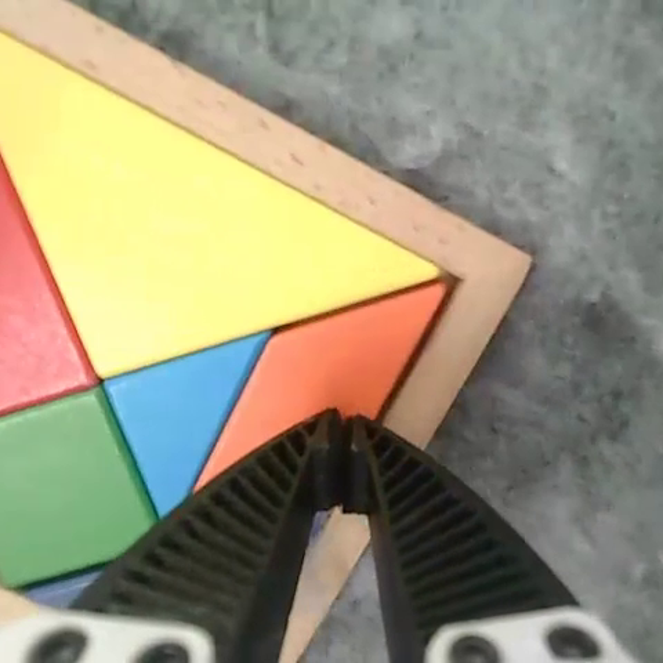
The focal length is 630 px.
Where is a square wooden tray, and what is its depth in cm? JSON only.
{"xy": [474, 323], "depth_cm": 12.4}
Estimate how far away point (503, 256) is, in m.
0.120
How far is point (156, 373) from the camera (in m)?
0.129
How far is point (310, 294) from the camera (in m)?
0.124
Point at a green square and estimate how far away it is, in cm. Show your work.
Pixel: (39, 499)
Edge pixels: (15, 414), (82, 568)
Apparent span = √((82 - 15)² + (568 - 414)²) = 168 px
True span ≈ 3.7 cm
Distance from the camera = focal length · true span / apparent span = 630 · 3.7 / 168 = 13.9 cm
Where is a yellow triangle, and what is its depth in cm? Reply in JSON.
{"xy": [176, 234], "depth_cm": 12.1}
